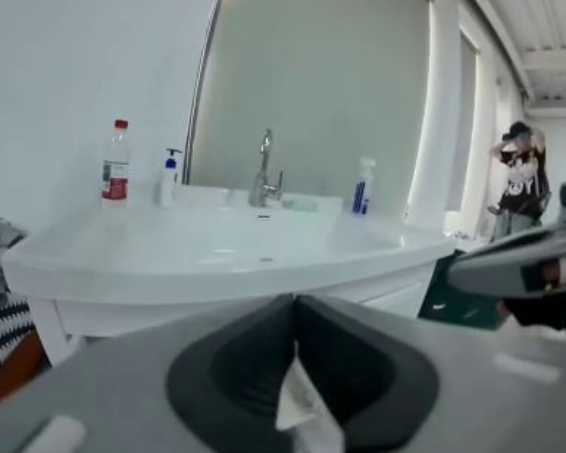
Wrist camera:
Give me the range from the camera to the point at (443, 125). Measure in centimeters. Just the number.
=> 128
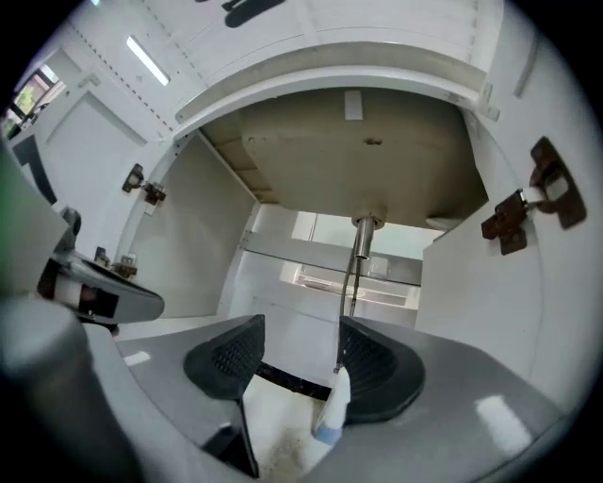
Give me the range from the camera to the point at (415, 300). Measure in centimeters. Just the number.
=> 38
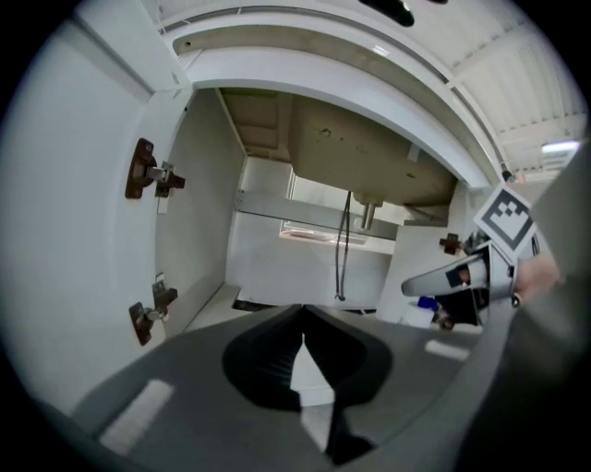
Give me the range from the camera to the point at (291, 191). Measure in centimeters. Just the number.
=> 57
